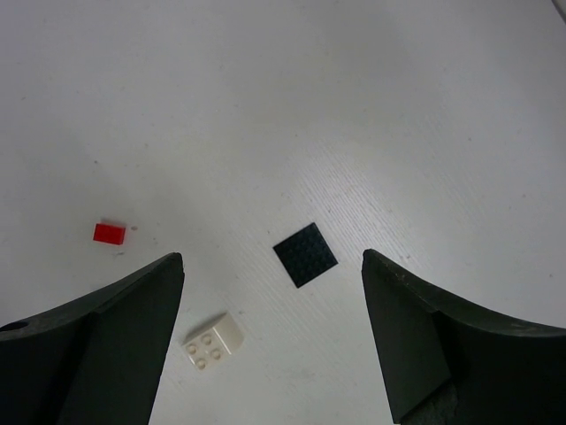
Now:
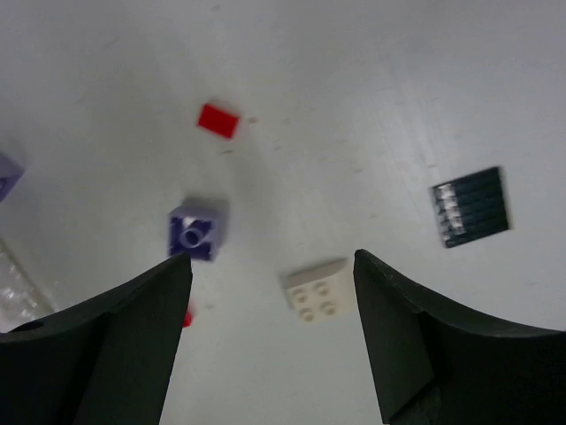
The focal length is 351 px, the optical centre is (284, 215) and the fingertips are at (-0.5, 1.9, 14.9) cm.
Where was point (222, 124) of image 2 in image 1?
[112, 235]
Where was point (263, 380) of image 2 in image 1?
out of view
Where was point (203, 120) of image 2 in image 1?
[97, 235]
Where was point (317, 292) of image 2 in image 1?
[204, 343]
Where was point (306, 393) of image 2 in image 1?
out of view
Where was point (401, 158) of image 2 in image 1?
[245, 232]
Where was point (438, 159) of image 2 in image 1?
[271, 226]
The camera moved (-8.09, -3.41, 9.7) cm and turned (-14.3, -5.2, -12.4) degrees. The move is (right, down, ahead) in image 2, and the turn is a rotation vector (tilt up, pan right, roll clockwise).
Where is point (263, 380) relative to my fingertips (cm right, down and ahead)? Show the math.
In image 1: out of view, so can't triangulate
Depth ≈ 29.0 cm
Right of the camera ≈ -1.8 cm
Down from the camera ≈ 13.8 cm
Offset = (right, down, depth) - fingertips = (-1.8, 13.8, 29.0) - (-0.5, 1.9, 14.9) = (-1.3, 11.9, 14.1) cm
Between the fingers? no
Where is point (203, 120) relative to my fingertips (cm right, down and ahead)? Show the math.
In image 1: (97, 235)
Lens distortion: small
With the camera's turn undone = (97, 235) rotated by (14.3, 5.2, 12.4) degrees = (141, 111)
Parallax in x = 141 - 203 = -62 px
Pixels from centre = 141 - 284 = -143 px
Depth = (focal length * move right - pixels from centre * move ahead) / parallax = (351 * (-8.09) - (-143) * 9.7) / (-62) = (-2839.59 - (-1387.1)) / (-62) = -1452.49 / (-62) = 23.4 cm
Right of the camera = (x - centre x) * depth / focal length = (203 - 284) * 23.4 / 351 = -5.4 cm
Down from the camera = (y - centre y) * depth / focal length = (120 - 215) * 23.4 / 351 = -6.3 cm
Offset = (right, down, depth) - fingertips = (-5.4, -6.3, 23.4) - (-0.5, 1.9, 14.9) = (-4.9, -8.2, 8.5) cm
Between the fingers? no
